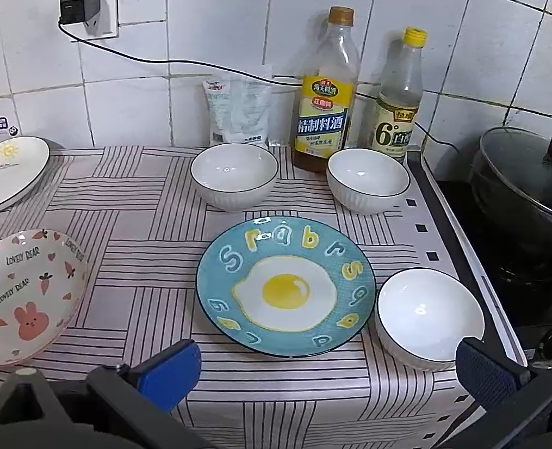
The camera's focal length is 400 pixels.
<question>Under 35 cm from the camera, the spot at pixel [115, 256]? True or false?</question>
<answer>false</answer>
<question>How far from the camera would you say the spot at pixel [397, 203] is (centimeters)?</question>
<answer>around 55.0 cm</answer>
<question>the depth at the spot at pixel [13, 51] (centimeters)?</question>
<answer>around 53.6 cm</answer>
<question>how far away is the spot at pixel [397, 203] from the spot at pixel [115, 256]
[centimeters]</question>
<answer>around 39.0 cm</answer>
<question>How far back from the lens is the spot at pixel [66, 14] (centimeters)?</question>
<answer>around 44.8 cm</answer>
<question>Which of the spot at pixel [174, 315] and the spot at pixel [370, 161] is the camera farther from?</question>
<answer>the spot at pixel [370, 161]</answer>
